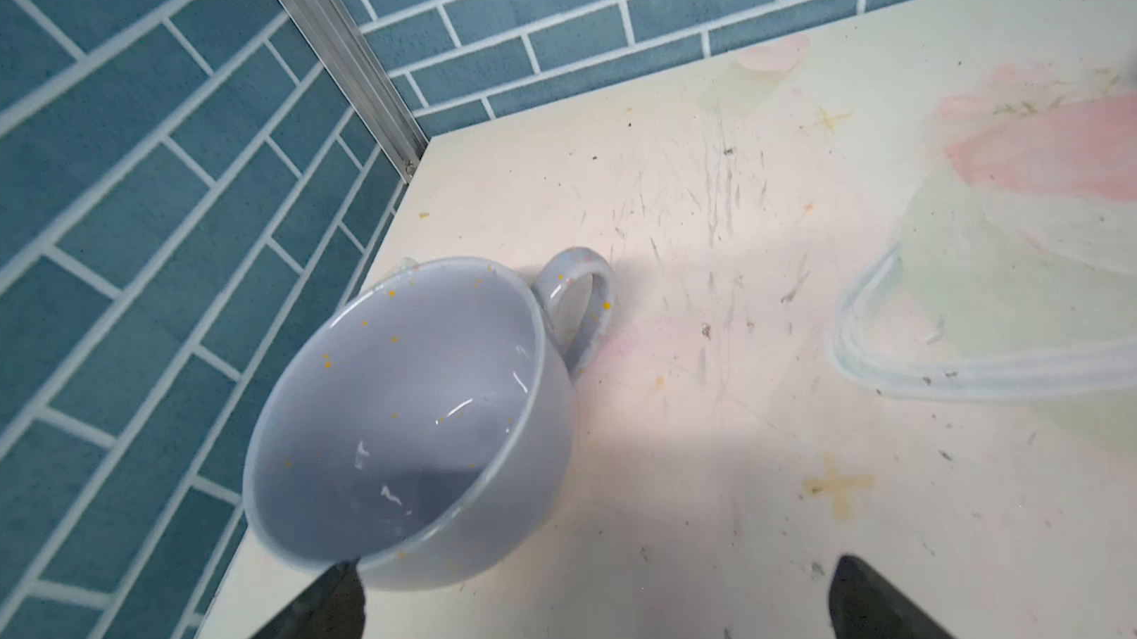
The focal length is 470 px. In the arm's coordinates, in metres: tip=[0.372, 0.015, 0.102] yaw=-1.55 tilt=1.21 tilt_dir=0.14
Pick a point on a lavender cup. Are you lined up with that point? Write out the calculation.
Lavender cup: at (403, 421)
Spot straight below the gripper: (669, 636)
Gap right in the image ≈ -0.112 m
Gap up in the image ≈ 0.080 m
Image right, in the arm's axes = (cos(yaw), sin(yaw)) = (cos(-1.55), sin(-1.55)) = (0.021, -1.000)
Image up, in the arm's axes = (-sin(yaw), cos(yaw)) = (1.000, 0.021)
Move = gap right · image right + gap up · image up = -0.112 · (0.021, -1.000) + 0.080 · (1.000, 0.021) = (0.078, 0.114) m
Target = tip + move = (0.372, 0.015) + (0.078, 0.114) = (0.450, 0.129) m
Distance to move = √(0.078² + 0.114²) = 0.138 m
Lined up (within 0.02 m)? 0.138 ≥ 0.02, so no
